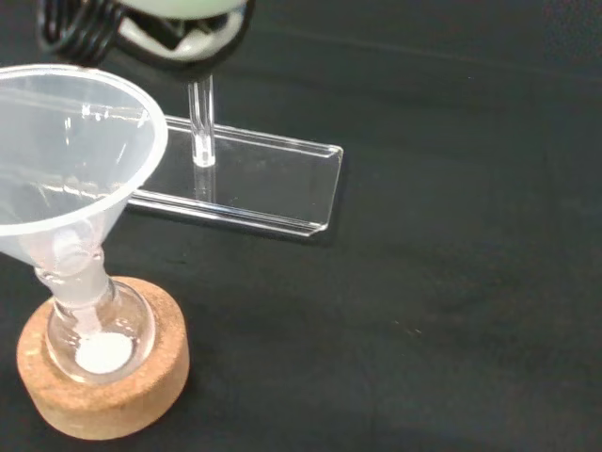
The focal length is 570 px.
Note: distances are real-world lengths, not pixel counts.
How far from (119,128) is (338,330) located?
177 millimetres

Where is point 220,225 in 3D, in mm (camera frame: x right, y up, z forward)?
(-57, 1, 393)

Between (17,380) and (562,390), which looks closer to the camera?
(17,380)

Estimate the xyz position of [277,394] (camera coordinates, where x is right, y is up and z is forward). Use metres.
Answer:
(-0.014, -0.089, 0.305)

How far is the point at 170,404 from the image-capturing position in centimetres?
29.3

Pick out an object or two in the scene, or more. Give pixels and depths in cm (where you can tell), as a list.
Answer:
- small round-bottom flask [95, 330]: 26.6 cm
- clear acrylic tube rack [250, 194]
- cork ring [104, 400]
- clear plastic funnel [70, 160]

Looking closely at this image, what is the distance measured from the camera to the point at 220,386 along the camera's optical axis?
306mm

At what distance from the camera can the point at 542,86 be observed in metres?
0.571

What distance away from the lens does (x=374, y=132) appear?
1.605 ft

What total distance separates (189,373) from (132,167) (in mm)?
138

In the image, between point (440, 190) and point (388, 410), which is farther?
point (440, 190)

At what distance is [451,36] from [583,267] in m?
0.340

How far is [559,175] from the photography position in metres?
0.466

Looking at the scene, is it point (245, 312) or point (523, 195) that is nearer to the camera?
point (245, 312)

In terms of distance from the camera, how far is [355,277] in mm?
369

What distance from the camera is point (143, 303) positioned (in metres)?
0.291

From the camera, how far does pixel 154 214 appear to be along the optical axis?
0.395 meters
